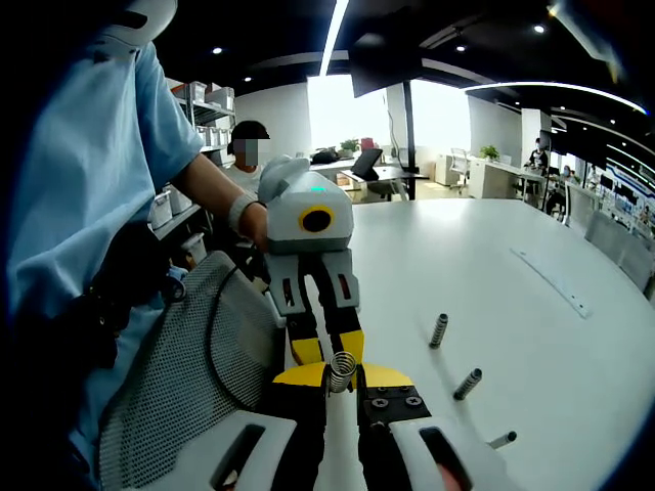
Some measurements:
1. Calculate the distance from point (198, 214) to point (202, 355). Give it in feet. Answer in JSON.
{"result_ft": 7.7}
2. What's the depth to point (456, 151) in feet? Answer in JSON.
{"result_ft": 11.4}
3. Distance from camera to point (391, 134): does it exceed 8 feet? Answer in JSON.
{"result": true}
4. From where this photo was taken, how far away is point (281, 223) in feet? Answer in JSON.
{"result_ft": 0.5}
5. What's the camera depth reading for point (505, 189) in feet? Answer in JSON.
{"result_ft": 8.8}
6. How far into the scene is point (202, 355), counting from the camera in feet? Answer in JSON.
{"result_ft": 0.6}
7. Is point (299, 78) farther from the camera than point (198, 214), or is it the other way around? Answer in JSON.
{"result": "point (299, 78)"}
